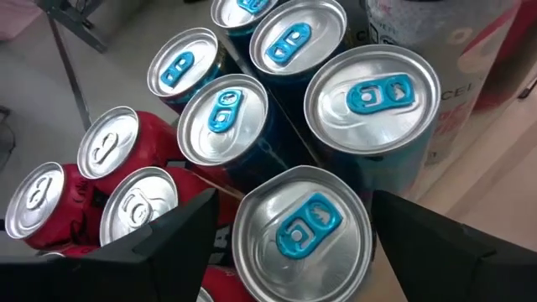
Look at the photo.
the red Coca-Cola can near <129, 141> alignment move from the gripper axis (inches):
left by 4.0 / up by 0.1
the canned beverage near <193, 59> lateral offset from the fingertips (inches):
left by 2.2
required vertical fingertip shift to the canned beverage near <193, 59>, wrist frame (inches):
up by 2.1
